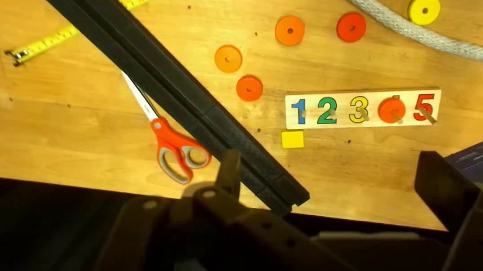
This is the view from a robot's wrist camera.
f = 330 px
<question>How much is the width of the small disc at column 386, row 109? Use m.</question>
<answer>0.038</answer>
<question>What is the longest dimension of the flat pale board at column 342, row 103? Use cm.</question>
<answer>21.4</answer>
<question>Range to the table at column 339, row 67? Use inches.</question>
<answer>17.9</answer>
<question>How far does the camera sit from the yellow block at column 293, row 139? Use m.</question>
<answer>0.494</answer>
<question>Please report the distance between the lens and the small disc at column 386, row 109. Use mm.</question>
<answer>461</answer>
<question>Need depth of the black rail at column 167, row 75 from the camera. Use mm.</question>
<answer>455</answer>
